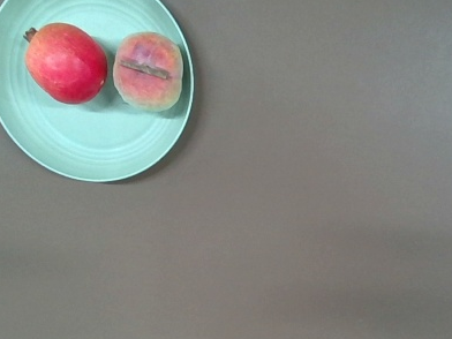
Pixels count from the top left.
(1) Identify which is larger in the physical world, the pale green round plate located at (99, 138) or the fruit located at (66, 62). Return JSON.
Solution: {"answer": "pale green round plate"}
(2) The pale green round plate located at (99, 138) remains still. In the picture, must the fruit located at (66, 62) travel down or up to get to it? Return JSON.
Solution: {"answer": "down"}
